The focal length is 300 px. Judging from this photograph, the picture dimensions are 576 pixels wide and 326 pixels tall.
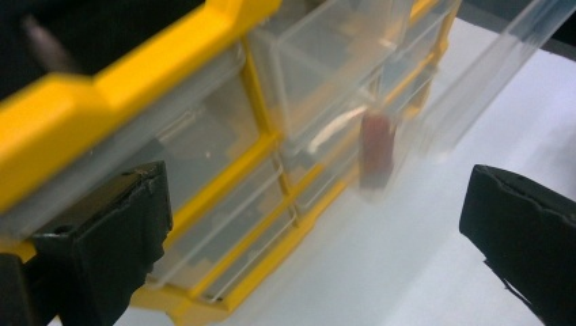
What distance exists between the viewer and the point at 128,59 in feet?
0.338

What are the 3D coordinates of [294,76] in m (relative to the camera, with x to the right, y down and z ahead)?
(0.003, -0.039, 0.132)

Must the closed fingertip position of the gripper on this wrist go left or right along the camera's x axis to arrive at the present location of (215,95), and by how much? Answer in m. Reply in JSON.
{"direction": "left", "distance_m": 0.045}

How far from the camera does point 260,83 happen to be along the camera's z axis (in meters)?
0.151

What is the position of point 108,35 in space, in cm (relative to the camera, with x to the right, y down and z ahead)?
(-6.9, -4.9, 11.2)

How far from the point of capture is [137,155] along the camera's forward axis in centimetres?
12.8

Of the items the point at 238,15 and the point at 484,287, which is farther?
the point at 484,287

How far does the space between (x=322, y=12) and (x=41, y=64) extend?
0.111 meters

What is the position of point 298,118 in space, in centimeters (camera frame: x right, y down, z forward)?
(0.6, -2.3, 15.7)

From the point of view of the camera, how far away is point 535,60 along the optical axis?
0.466m

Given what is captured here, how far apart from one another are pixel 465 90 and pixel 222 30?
0.085 meters

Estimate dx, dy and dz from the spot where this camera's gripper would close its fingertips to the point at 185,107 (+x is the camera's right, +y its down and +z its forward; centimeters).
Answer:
(-5.2, -2.9, 0.6)

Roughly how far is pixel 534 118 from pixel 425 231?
0.241m

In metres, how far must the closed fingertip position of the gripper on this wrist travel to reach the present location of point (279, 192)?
0.140

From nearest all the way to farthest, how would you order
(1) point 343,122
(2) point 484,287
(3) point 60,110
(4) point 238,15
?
(3) point 60,110 < (4) point 238,15 < (1) point 343,122 < (2) point 484,287

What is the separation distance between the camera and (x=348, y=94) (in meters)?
0.114

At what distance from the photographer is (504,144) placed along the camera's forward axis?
0.401m

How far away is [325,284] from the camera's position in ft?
1.124

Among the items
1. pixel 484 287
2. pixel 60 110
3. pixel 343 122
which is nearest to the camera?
pixel 60 110

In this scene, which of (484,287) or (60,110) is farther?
(484,287)

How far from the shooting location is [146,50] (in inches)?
4.11

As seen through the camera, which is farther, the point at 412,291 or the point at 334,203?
the point at 334,203

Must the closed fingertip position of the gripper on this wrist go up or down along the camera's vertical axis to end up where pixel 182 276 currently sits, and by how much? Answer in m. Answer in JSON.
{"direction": "down", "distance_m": 0.077}

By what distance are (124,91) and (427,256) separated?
1.168 feet

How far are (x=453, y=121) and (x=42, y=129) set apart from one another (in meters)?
0.123

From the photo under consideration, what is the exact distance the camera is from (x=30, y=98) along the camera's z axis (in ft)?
0.289

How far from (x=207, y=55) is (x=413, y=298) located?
1.097ft
